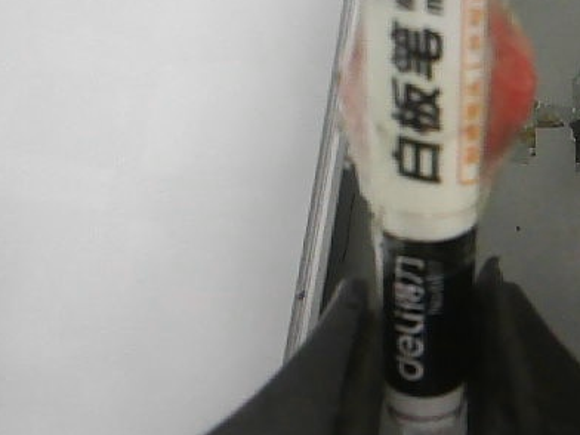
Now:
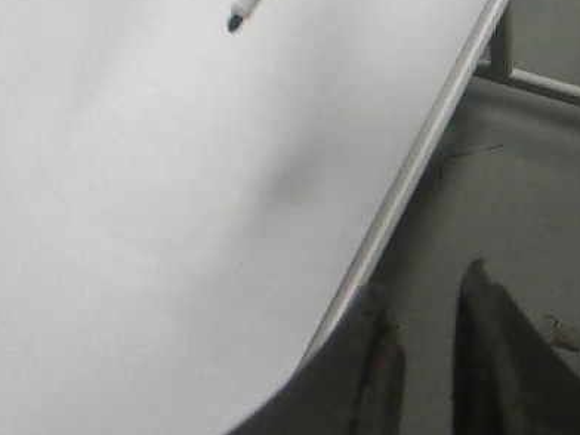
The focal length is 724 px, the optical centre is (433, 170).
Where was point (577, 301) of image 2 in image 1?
[552, 77]
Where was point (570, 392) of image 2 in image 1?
on the gripper
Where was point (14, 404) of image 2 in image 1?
[4, 428]
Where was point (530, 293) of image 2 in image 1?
hidden
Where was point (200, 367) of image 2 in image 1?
[193, 314]
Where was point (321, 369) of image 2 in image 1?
on the gripper
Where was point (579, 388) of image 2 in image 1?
on the gripper
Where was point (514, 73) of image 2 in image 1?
out of view
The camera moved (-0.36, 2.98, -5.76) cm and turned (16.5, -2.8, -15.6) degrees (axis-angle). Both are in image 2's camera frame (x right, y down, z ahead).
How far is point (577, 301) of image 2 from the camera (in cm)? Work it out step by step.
In image 1: (552, 77)
Lens distortion: small
Corrected for the turn = (552, 77) rotated by (-16.5, 2.8, 15.6) degrees = (582, 326)
Parallax in y = 326 - 301 = 25 px
Pixels from centre = 326 - 170 = 156 px
Depth = (focal length × move down - pixels from centre × move ahead) / parallax = (724 × 2.98 - 156 × (-5.76)) / 25 = (2157.52 - (-898.56)) / 25 = 3056.08 / 25 = 122.2 cm
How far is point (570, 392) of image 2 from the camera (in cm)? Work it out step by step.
In image 1: it moves with the camera, so can't triangulate
Depth by eye ≈ 8.8 cm
